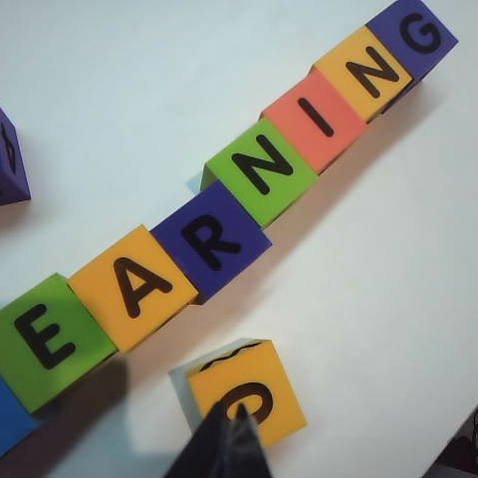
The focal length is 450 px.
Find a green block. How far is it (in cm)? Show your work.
Position in the image: (43, 341)
Edge pixels: (14, 301), (72, 382)
Size in pixels = sqrt((72 - 14)^2 + (382 - 301)^2) = 100 px
Physical size ≈ 4.9 cm
Depth = focal length * physical size / size in pixels = 450 * 4.9 / 100 = 22.1 cm
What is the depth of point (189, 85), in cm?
32.6
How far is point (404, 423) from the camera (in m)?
0.309
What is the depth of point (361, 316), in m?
0.318
